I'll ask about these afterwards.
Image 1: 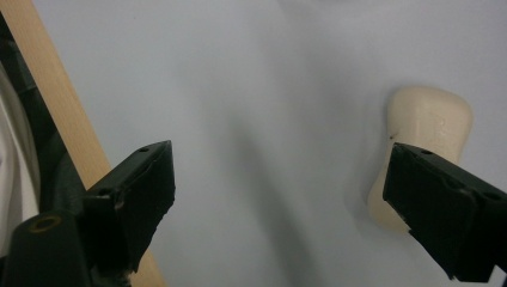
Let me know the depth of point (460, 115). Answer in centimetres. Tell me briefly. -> The depth of point (460, 115) is 15.2 cm.
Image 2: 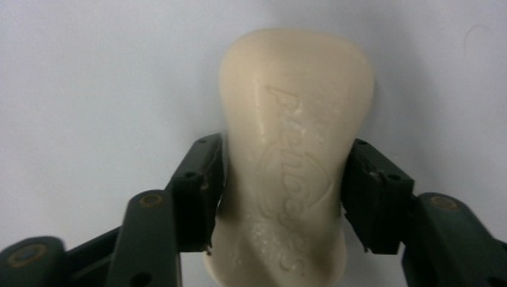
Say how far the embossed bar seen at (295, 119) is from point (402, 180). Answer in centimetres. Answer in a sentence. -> The Euclidean distance from the embossed bar seen at (295, 119) to point (402, 180) measures 3.1 cm.
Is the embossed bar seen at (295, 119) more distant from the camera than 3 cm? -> yes
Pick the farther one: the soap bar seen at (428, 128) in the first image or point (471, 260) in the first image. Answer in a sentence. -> Of the soap bar seen at (428, 128) in the first image and point (471, 260) in the first image, the one sitting further away is the soap bar seen at (428, 128) in the first image.
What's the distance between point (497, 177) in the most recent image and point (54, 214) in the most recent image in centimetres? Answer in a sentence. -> Taking depth into account, point (497, 177) in the most recent image and point (54, 214) in the most recent image are 19.6 cm apart.
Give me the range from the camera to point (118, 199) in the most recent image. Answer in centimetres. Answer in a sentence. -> The photo places point (118, 199) in the most recent image at a depth of 11.5 cm.
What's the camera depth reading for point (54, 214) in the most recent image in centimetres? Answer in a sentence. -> The distance between the lens and point (54, 214) in the most recent image is 11.7 cm.
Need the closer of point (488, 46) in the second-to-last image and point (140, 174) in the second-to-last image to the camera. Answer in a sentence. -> Depth-wise, of point (488, 46) in the second-to-last image and point (140, 174) in the second-to-last image, the nearer is point (140, 174) in the second-to-last image.
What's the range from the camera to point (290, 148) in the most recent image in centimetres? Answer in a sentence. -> The camera sees point (290, 148) in the most recent image at a depth of 7.1 cm.
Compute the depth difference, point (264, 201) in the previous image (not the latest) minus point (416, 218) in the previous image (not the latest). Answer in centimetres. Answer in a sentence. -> How much farther point (264, 201) in the previous image (not the latest) is than point (416, 218) in the previous image (not the latest) from the camera: 10.4 cm.
